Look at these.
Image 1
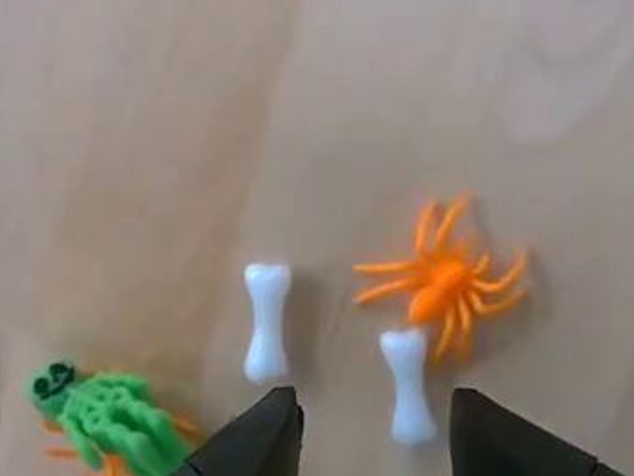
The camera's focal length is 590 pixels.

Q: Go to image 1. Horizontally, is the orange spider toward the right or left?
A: right
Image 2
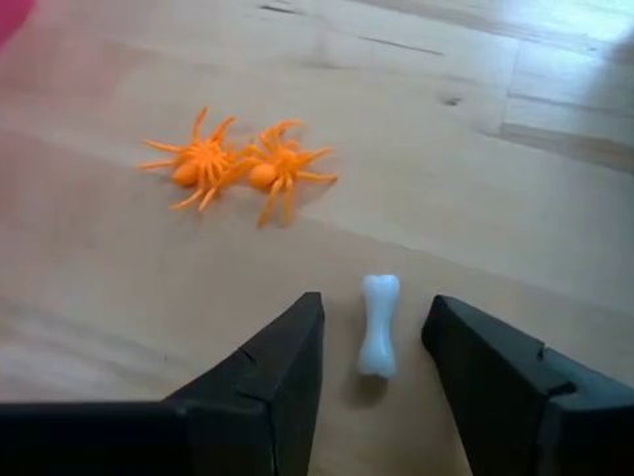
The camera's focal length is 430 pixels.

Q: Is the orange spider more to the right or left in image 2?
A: left
